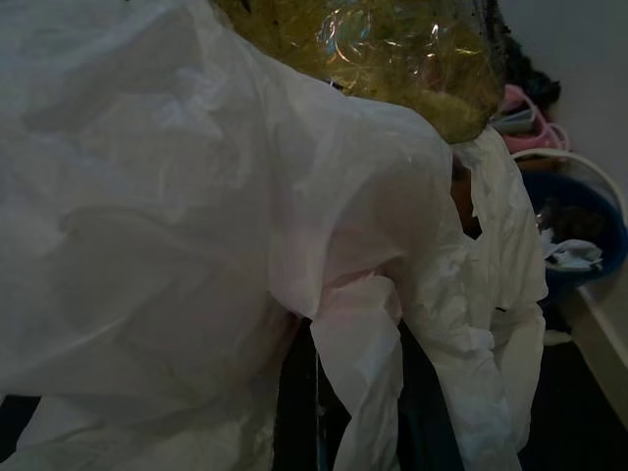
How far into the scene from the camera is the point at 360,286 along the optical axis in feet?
0.248

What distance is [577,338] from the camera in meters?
0.925

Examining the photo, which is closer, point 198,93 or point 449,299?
point 198,93

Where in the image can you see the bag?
[196, 196]

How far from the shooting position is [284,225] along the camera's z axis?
0.074m

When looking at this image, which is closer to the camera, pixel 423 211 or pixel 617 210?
pixel 423 211

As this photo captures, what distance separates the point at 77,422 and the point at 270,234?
0.064 meters

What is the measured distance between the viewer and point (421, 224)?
0.094 m

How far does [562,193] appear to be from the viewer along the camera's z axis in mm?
890

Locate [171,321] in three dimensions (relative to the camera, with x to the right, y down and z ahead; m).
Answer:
(-0.026, 0.016, 0.071)

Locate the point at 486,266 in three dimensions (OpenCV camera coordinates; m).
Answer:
(0.052, 0.011, 0.120)

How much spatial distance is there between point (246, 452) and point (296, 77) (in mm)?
84

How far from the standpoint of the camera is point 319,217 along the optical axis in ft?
0.239

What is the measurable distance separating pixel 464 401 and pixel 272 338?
4.5 centimetres

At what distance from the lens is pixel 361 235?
0.259 ft

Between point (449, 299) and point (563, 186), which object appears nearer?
point (449, 299)

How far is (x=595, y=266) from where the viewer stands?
72.3 centimetres
